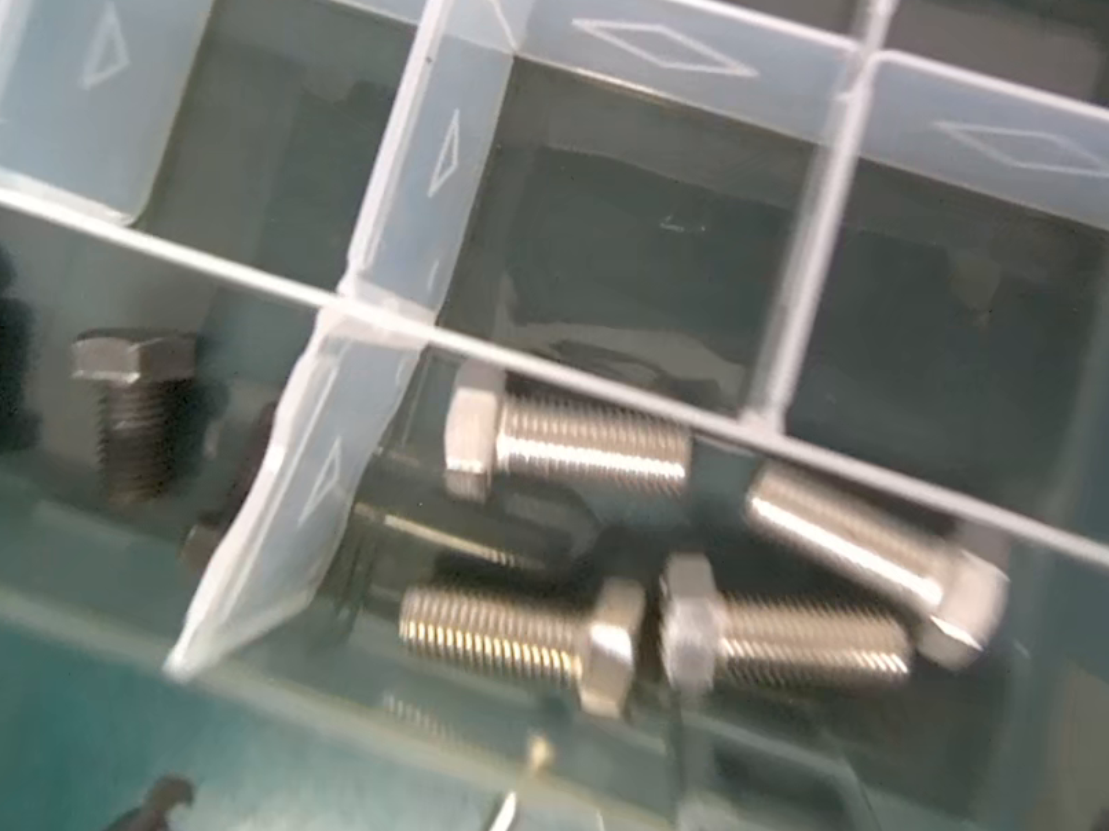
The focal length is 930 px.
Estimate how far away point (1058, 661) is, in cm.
18.2
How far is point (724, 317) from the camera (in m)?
0.201
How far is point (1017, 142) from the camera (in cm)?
17.2
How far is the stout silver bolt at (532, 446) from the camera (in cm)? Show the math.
Physical size ≈ 4.9 cm
Opposite edges: (446, 423), (683, 489)
Size in the image = √((683 − 446)² + (489 − 423)²) = 246 px
Distance = focal length × physical size / size in the image = 930 × 4.9 / 246 = 18.5 cm
